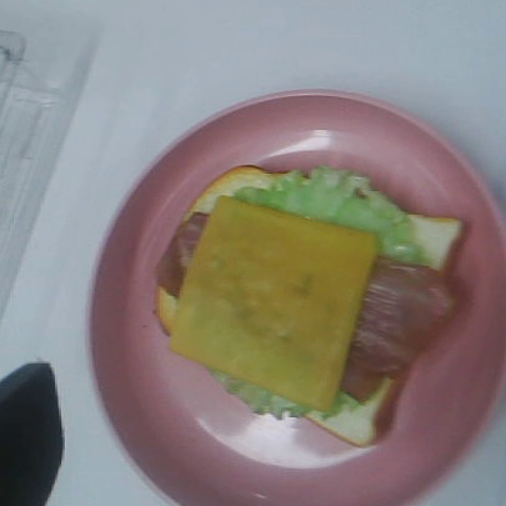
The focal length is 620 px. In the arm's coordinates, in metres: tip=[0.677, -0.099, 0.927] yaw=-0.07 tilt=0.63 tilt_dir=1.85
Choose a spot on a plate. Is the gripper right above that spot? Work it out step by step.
Plate: pixel (255, 475)
Going straight down, the gripper lands at: (359, 387)
Error right in the picture: about -0.053 m
Error up in the picture: about -0.041 m
Picture right, in the arm's axes = (cos(yaw), sin(yaw)) = (cos(-0.07), sin(-0.07)) = (0.998, -0.070)
Picture up, in the arm's axes = (-sin(yaw), cos(yaw)) = (0.070, 0.998)
Move = error right * picture right + error up * picture up = -0.053 * (0.998, -0.070) + (-0.041) * (0.070, 0.998) = (-0.056, -0.037) m
New position = tip + move = (0.677, -0.099) + (-0.056, -0.037) = (0.621, -0.136) m
Length of the move = sqrt((-0.056)^2 + (-0.037)^2) = 0.067 m
Lined up (within 0.02 m)? 0.067 >= 0.02, so no
